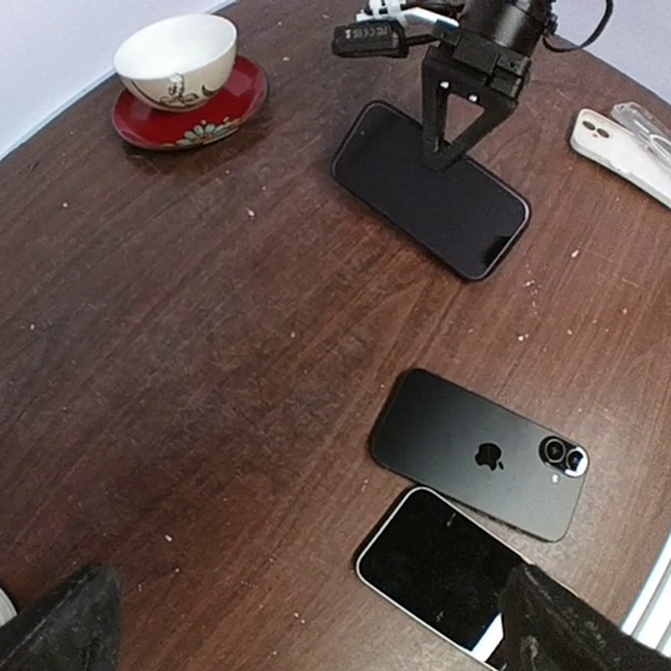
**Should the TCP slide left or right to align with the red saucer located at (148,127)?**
Left.

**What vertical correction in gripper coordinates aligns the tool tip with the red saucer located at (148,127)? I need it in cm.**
Up: 12 cm.

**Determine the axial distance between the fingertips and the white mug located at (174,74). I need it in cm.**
34 cm.

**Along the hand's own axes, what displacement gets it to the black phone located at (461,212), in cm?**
Right: 11 cm, up: 5 cm, forward: 28 cm.

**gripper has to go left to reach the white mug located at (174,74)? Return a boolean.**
True

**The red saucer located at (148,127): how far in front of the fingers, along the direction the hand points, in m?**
0.39 m.

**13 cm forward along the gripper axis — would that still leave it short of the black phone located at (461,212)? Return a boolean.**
True

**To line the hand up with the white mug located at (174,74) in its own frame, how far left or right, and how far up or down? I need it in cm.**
Left: 12 cm, up: 16 cm.

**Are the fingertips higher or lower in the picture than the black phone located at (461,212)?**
Lower.

